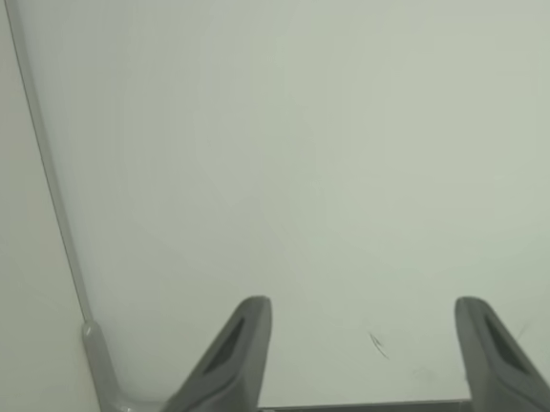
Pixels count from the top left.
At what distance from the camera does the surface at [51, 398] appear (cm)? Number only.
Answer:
72.7
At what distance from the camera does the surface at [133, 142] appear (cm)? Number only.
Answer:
78.1
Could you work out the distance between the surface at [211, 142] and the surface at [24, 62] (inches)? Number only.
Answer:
10.8
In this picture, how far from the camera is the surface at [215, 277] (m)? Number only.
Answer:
0.818
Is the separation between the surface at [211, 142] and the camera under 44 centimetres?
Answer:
Nope
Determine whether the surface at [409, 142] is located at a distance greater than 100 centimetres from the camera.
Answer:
Nope
